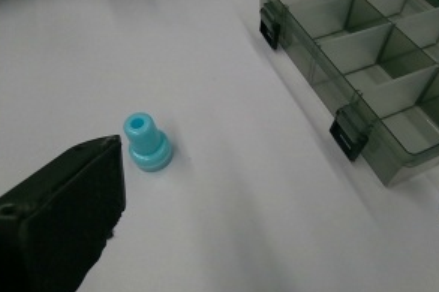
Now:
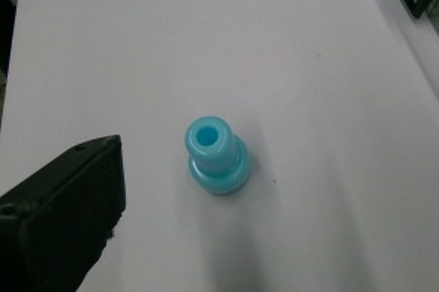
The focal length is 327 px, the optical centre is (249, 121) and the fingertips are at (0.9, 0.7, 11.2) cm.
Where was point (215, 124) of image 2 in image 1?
[142, 116]
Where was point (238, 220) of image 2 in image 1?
[165, 186]
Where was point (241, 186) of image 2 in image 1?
[166, 164]
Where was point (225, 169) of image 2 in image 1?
[151, 148]
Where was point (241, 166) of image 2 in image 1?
[164, 147]
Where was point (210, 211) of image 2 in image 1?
[143, 184]
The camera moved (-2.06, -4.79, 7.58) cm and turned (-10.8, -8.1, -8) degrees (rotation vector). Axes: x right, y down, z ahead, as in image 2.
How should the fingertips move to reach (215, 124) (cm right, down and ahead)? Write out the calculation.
Match in image 1: (142, 116)
Lens distortion: small
With the camera's turn undone = (142, 116) rotated by (10.8, 8.1, 8) degrees = (195, 43)
Disparity in y = 43 − 124 = -81 px
Pixels from centre = 43 − 121 = -78 px
Depth = (focal length × move down − pixels from centre × move ahead) / disparity = (327 × (-4.79) − (-78) × 7.58) / (-81) = (-1566.33 − (-591.24)) / (-81) = -975.09 / (-81) = 12.0 cm
Right of the camera = (x − centre x) × depth / focal length = (215 − 249) × 12.0 / 327 = -1.2 cm
Down from the camera = (y − centre y) × depth / focal length = (124 − 121) × 12.0 / 327 = 0.1 cm
Offset = (right, down, depth) − fingertips = (-1.2, 0.1, 12.0) − (0.9, 0.7, 11.2) = (-2.1, -0.6, 0.8) cm
Between the fingers? maybe
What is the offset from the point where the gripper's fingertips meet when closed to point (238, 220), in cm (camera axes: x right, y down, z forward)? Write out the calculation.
Match in image 1: (165, 186)
Lens distortion: small
With the camera's turn undone = (165, 186) rotated by (10.8, 8.1, 8) degrees = (210, 114)
Disparity in y = 114 − 220 = -106 px
Pixels from centre = 114 − 121 = -7 px
Depth = (focal length × move down − pixels from centre × move ahead) / disparity = (327 × (-4.79) − (-7) × 7.58) / (-106) = (-1566.33 − (-53.06)) / (-106) = -1513.27 / (-106) = 14.3 cm
Right of the camera = (x − centre x) × depth / focal length = (238 − 249) × 14.3 / 327 = -0.5 cm
Down from the camera = (y − centre y) × depth / focal length = (220 − 121) × 14.3 / 327 = 4.3 cm
Offset = (right, down, depth) − fingertips = (-0.5, 4.3, 14.3) − (0.9, 0.7, 11.2) = (-1.4, 3.6, 3.1) cm
Between the fingers? no
